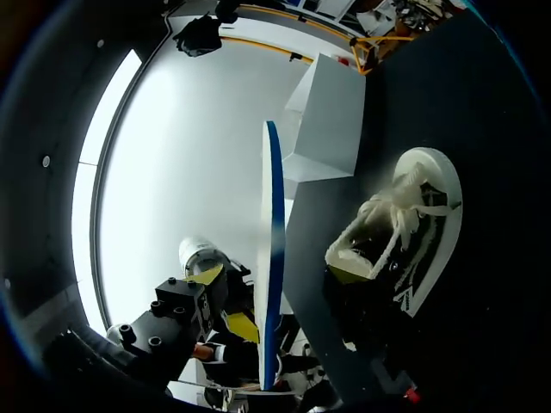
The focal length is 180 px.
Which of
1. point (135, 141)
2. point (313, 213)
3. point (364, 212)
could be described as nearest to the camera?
point (364, 212)

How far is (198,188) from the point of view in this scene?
144.9 centimetres

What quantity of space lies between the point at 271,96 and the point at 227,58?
64.5cm

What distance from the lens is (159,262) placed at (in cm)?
142.2

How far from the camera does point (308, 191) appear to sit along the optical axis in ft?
1.96

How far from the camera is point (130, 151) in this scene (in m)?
1.27

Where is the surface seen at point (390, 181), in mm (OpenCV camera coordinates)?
(181, -36, 247)

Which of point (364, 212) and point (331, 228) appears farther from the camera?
point (331, 228)

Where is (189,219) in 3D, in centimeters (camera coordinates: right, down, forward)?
(-75.4, 13.3, 145.6)

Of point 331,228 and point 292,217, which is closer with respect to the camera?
point 331,228

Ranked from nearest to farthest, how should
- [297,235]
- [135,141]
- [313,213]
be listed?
[313,213] → [297,235] → [135,141]

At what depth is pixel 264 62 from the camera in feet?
4.42

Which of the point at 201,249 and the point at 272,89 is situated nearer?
the point at 201,249

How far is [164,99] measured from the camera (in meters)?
1.28

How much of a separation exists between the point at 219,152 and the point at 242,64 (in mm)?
916

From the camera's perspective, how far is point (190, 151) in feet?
4.58

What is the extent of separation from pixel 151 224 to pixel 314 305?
160.4 centimetres

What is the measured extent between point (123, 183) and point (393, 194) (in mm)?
1958

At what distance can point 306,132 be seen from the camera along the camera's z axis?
331 mm

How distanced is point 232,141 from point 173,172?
0.58 metres

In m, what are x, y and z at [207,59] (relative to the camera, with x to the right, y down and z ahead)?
(-0.676, -1.427, 1.273)

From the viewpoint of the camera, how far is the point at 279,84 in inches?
55.35

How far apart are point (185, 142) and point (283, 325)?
1.71 meters
